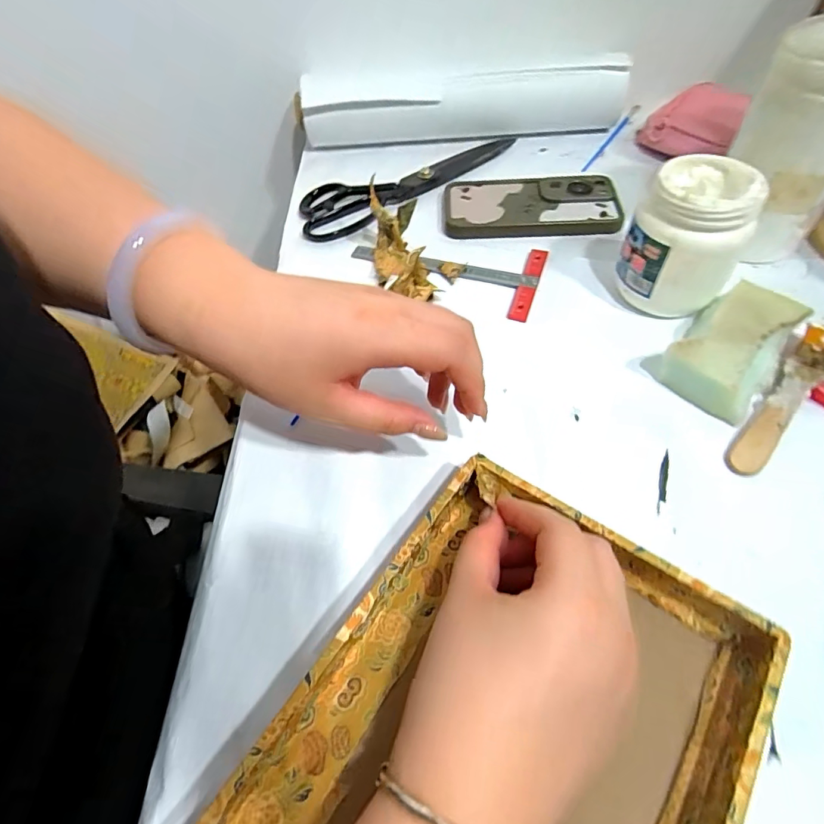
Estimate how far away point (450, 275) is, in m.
0.41
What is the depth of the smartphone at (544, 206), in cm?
45.5
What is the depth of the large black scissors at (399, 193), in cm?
48.3
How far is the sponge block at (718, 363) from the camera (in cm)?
33.1
